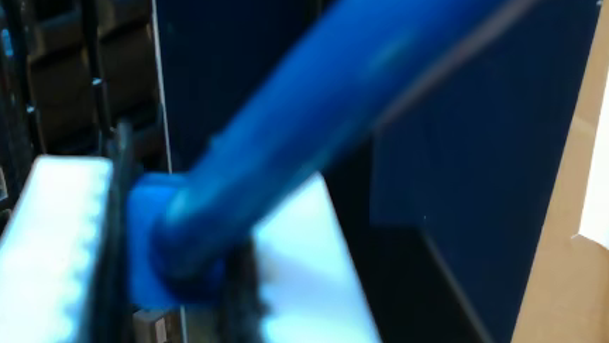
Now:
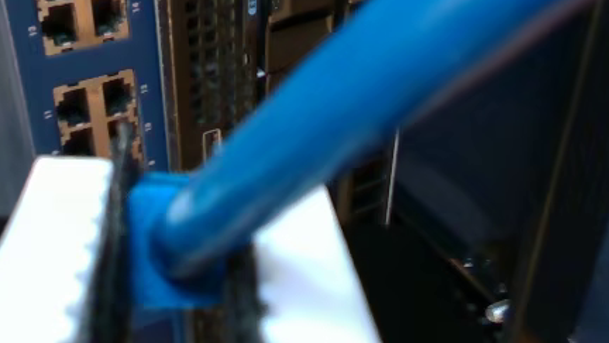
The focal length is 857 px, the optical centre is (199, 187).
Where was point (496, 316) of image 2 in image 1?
hidden
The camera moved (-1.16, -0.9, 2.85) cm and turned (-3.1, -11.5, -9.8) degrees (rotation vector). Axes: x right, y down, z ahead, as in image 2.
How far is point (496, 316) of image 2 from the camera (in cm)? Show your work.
Match in image 1: hidden, so can't triangulate
Estimated depth ≈ 47.4 cm
